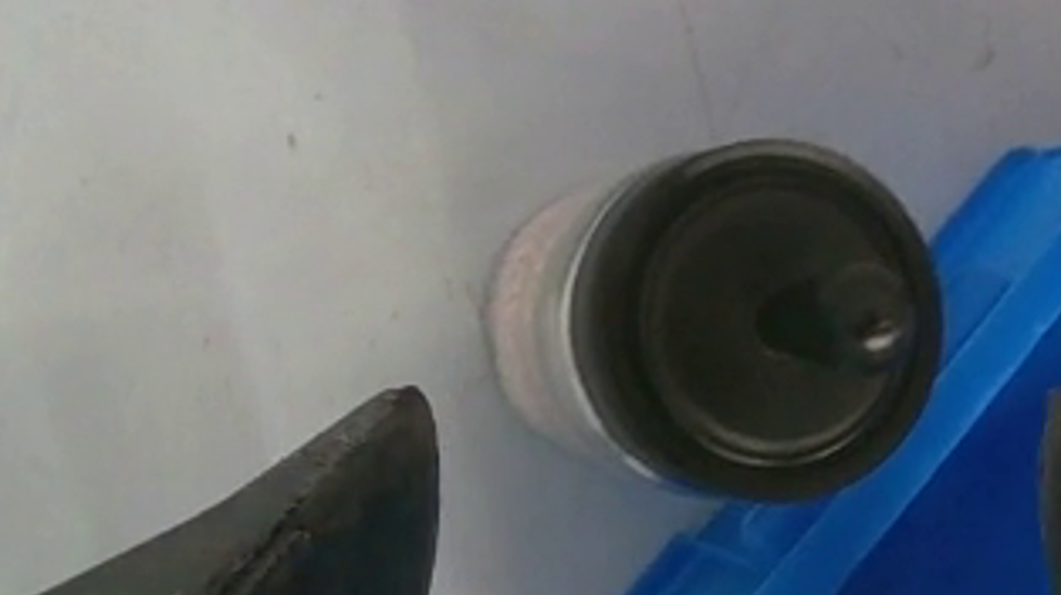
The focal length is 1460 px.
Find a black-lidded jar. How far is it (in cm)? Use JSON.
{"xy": [718, 292], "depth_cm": 23.9}
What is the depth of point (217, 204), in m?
0.318
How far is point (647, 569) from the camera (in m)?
0.342
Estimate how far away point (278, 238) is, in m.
0.322
